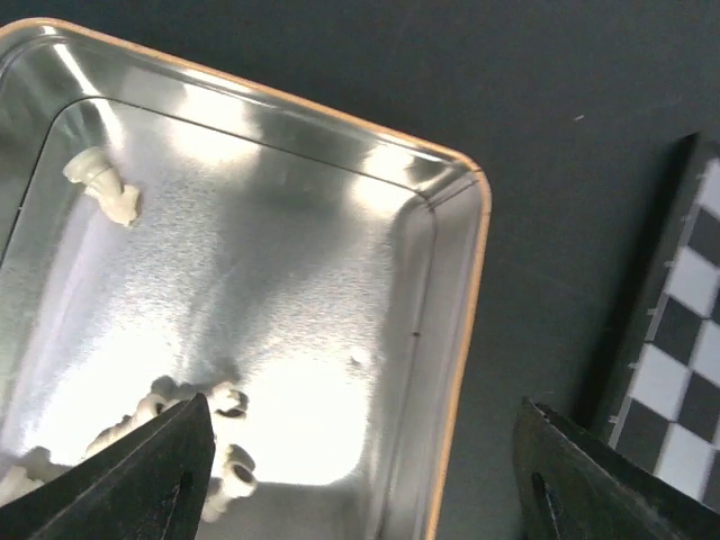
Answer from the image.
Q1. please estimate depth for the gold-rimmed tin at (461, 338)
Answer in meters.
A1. That's 0.17m.

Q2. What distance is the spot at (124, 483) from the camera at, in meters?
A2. Roughly 0.06m.

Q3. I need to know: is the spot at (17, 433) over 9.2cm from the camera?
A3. Yes.

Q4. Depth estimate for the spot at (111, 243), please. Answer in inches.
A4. Somewhere near 8in.

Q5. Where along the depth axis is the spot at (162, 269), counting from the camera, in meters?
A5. Around 0.19m.

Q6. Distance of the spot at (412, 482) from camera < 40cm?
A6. Yes.

